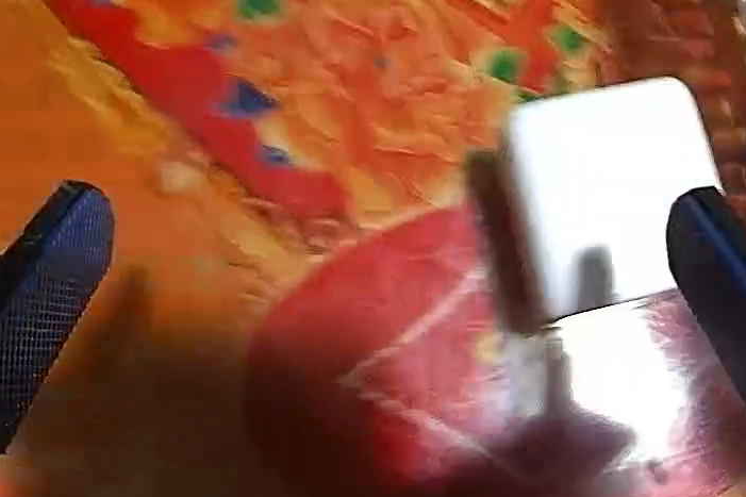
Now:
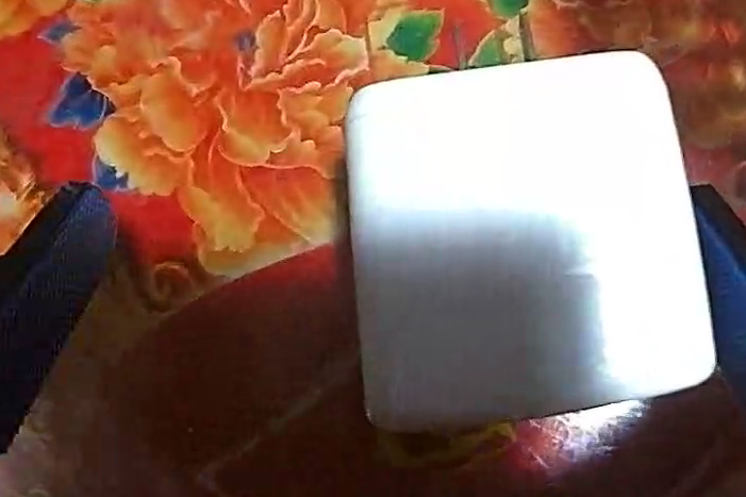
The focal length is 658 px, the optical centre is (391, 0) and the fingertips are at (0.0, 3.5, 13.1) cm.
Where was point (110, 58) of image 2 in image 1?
[269, 67]
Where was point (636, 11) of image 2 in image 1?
[658, 58]
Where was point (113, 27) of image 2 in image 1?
[270, 43]
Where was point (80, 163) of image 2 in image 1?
[247, 146]
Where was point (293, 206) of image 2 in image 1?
[422, 180]
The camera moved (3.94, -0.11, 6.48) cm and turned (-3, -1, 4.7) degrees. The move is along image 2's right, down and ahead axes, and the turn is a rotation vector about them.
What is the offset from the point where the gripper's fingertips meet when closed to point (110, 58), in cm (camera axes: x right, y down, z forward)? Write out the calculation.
Match in image 1: (269, 67)
Lens distortion: too large to triangulate
Depth: about 16.8 cm
Right of the camera: about -7.7 cm
Down from the camera: about 1.6 cm
Offset = (right, down, depth) - fingertips = (-7.7, 1.6, 16.8) - (0.0, 3.5, 13.1) = (-7.7, -1.9, 3.7) cm
Between the fingers? no
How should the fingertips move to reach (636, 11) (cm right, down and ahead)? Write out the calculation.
Match in image 1: (658, 58)
Lens distortion: too large to triangulate
Depth: about 15.9 cm
Right of the camera: about 6.3 cm
Down from the camera: about 0.3 cm
Offset = (right, down, depth) - fingertips = (6.3, 0.3, 15.9) - (0.0, 3.5, 13.1) = (6.3, -3.2, 2.8) cm
Between the fingers? no
